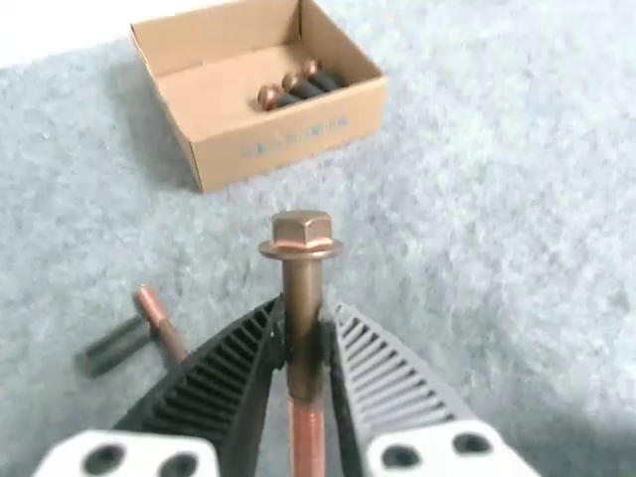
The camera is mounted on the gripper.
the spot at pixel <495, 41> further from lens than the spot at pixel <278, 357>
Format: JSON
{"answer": true}

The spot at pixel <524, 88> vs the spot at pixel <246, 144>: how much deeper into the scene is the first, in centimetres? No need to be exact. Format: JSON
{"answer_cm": 10}

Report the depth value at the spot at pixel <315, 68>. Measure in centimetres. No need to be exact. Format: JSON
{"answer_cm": 38}

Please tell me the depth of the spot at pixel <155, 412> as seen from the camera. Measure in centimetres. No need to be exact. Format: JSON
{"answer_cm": 9}

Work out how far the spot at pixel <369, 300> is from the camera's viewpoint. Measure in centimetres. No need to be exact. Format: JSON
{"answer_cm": 28}

